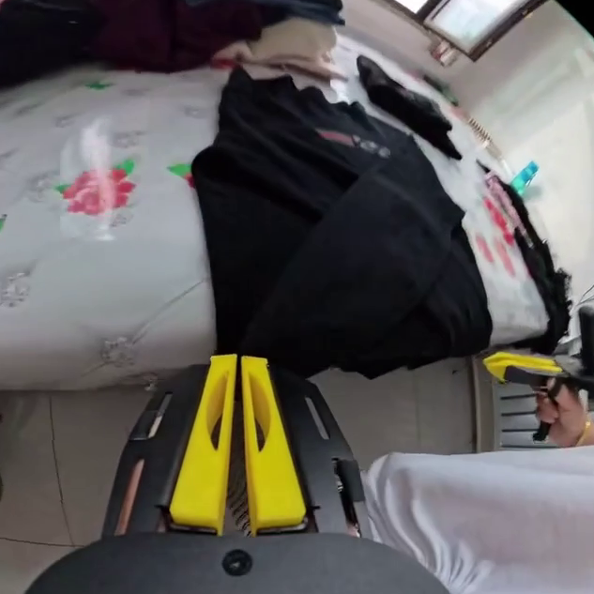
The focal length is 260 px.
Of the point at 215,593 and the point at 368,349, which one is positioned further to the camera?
the point at 368,349

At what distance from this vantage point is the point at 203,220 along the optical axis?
0.969 feet

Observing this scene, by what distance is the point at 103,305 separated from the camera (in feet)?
0.718

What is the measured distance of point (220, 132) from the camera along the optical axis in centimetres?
35.4

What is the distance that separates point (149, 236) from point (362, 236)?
273 millimetres

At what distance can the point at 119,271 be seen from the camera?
23.6cm

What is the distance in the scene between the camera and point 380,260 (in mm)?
368

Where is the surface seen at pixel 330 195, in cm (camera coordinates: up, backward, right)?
(15.3, -39.5, 5.4)

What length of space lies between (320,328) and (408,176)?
438 millimetres

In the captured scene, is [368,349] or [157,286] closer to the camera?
[157,286]

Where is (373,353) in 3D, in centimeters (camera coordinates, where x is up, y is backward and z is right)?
(-7.9, -38.4, 11.5)

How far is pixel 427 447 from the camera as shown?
136.9 cm

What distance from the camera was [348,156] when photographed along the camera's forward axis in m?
0.471

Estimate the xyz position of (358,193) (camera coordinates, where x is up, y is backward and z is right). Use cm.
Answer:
(16.2, -40.6, 9.9)

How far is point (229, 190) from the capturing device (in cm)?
32.7

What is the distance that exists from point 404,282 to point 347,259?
95 mm

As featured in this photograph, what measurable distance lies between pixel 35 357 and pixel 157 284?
6.33 inches

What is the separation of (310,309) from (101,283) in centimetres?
23.1

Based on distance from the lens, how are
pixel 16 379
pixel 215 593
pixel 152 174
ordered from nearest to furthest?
pixel 215 593, pixel 16 379, pixel 152 174

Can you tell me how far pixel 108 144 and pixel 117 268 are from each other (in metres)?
0.225

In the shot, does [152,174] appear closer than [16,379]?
No

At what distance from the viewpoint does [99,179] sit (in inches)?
10.61

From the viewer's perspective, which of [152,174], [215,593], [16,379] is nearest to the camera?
[215,593]
